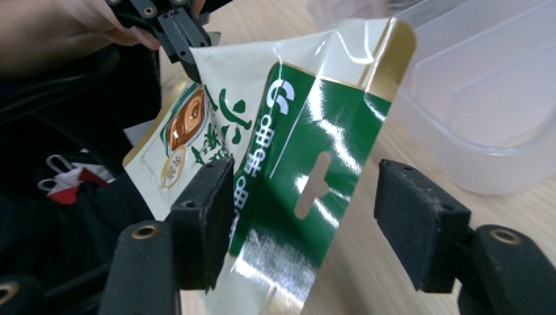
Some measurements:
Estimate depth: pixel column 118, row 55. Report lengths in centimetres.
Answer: I'd estimate 43.5 centimetres.
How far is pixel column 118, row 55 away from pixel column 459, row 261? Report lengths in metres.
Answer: I'd say 0.501 metres.
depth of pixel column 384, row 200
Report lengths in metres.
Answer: The depth is 0.093 metres.
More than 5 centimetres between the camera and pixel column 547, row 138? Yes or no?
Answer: Yes.
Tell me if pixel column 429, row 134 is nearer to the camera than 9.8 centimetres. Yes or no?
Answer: No.
